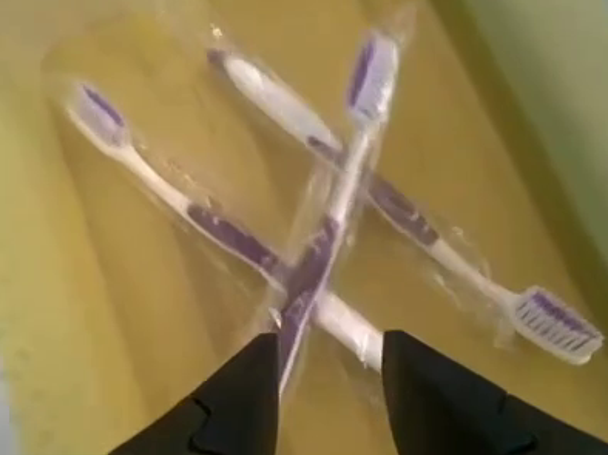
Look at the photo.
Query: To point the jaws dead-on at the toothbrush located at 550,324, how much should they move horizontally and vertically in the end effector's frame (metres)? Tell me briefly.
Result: Shift 0.079 m right and 0.025 m down.
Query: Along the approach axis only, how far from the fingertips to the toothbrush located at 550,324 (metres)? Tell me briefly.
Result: Estimated 0.059 m.
